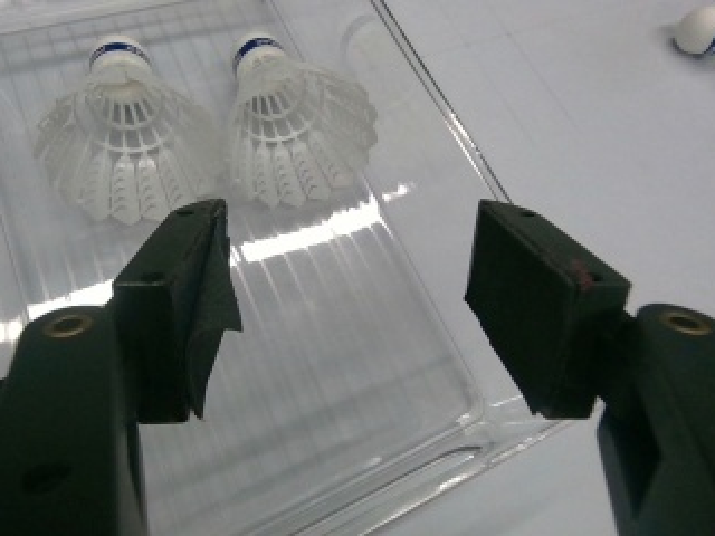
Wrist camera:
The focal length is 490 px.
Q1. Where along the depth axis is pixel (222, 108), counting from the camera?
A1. 23.0cm

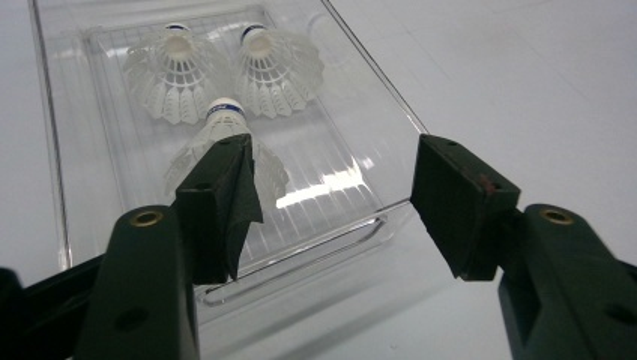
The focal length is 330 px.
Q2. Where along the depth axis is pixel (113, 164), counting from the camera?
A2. 20.9cm

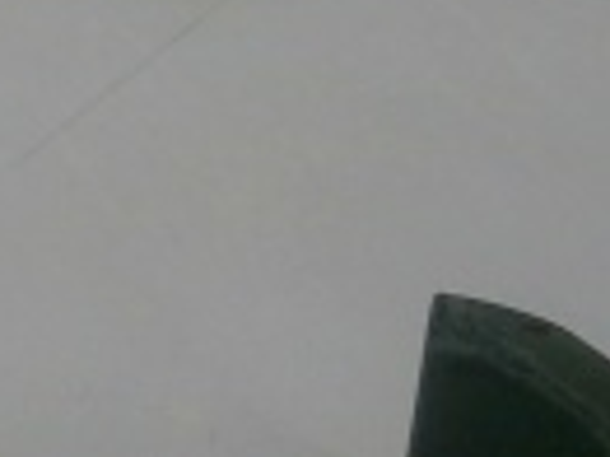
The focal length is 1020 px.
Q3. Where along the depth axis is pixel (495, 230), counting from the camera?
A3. 21.0cm

